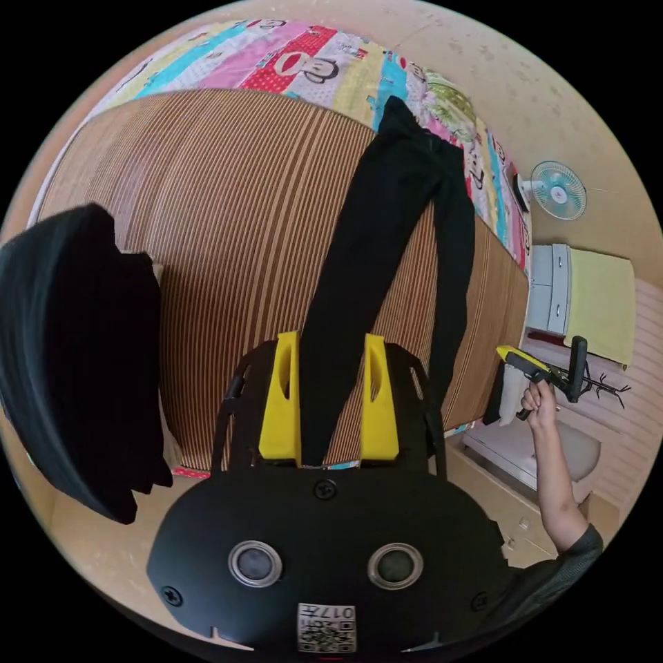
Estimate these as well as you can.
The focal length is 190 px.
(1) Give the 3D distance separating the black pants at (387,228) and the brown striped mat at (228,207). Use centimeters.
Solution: 29.1 cm
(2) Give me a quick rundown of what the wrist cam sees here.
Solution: It's a bedroom seen through a fisheye lens, with clothing laid out on a bed in front of a gripper with yellow jaws. A person's arm on the right holds another black and yellow device. Furniture and a small fan are off to the right side.
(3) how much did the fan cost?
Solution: Can't tell from a photo.
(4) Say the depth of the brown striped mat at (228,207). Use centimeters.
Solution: 23.7 cm
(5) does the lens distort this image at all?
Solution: Yes, it's a strong fisheye view with curved lines and a black border around the circle.
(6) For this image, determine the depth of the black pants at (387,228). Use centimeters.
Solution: 34.3 cm
